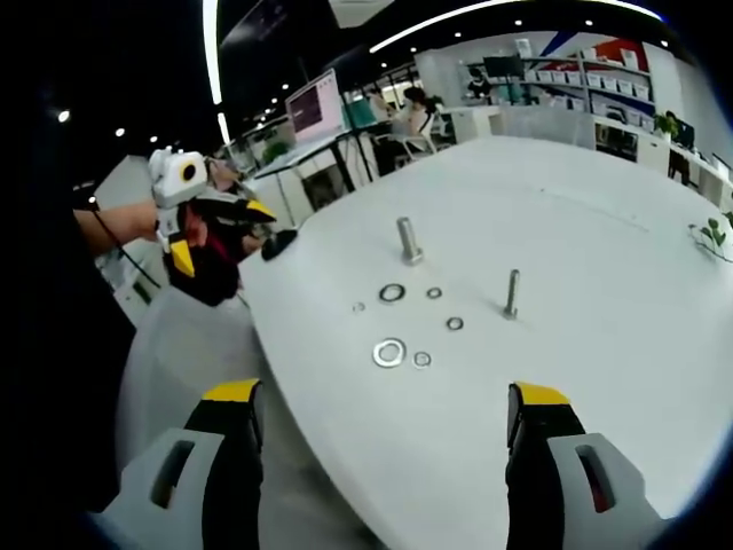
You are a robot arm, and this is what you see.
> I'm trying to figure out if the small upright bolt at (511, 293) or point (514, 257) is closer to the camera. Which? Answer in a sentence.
Between the small upright bolt at (511, 293) and point (514, 257), the one that comes first in depth is the small upright bolt at (511, 293).
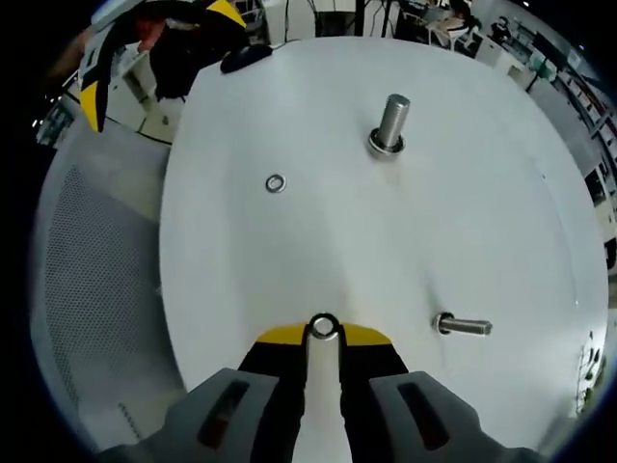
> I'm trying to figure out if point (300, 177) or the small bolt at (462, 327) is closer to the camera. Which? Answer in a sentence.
Between point (300, 177) and the small bolt at (462, 327), the one that comes first in depth is the small bolt at (462, 327).
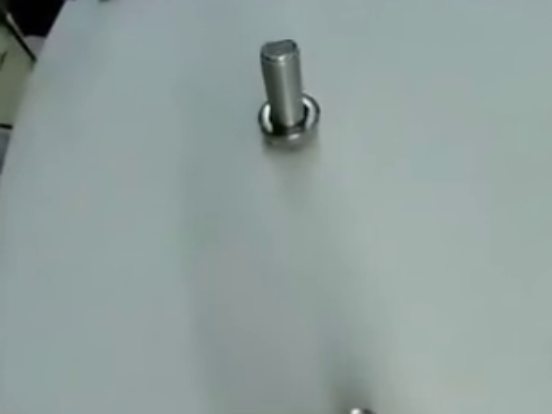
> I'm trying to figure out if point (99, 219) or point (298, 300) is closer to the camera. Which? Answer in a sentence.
Between point (99, 219) and point (298, 300), the one that comes first in depth is point (298, 300).
